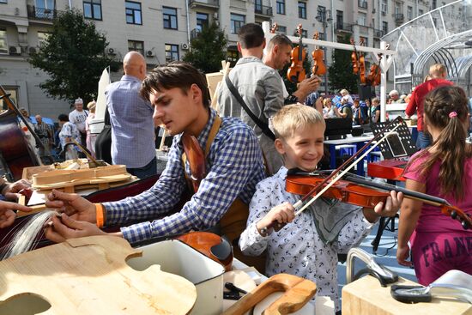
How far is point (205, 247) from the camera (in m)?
0.924
